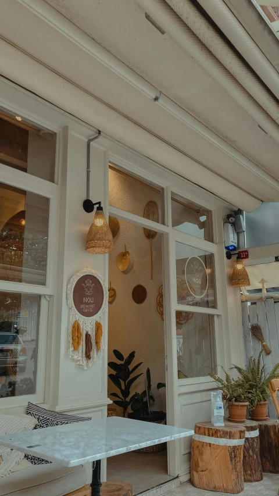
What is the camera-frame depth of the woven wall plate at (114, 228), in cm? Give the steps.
Edge pixels: (109, 215), (113, 238)
Actual size across the view: about 35.1 cm
Size in pixels = sqrt((113 - 109)^2 + (238 - 215)^2) = 23 px
Focal length: about 390 px
Distance = focal length * actual size / size in pixels = 390 * 35.1 / 23 = 595.2 cm
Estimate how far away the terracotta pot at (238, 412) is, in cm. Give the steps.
Edge pixels: (238, 402), (238, 423)
Actual size across the view: about 21.1 cm
Size in pixels = 423 - 402 = 21 px
Distance = focal length * actual size / size in pixels = 390 * 21.1 / 21 = 391.9 cm
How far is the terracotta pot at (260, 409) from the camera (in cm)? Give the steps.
Edge pixels: (259, 401), (259, 421)
Actual size across the view: about 20.7 cm
Size in pixels = 421 - 401 = 20 px
Distance = focal length * actual size / size in pixels = 390 * 20.7 / 20 = 403.6 cm
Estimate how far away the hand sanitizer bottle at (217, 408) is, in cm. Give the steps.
Edge pixels: (217, 390), (218, 426)
Actual size across the view: about 35.0 cm
Size in pixels = sqrt((218 - 217)^2 + (426 - 390)^2) = 36 px
Distance = focal length * actual size / size in pixels = 390 * 35.0 / 36 = 379.2 cm
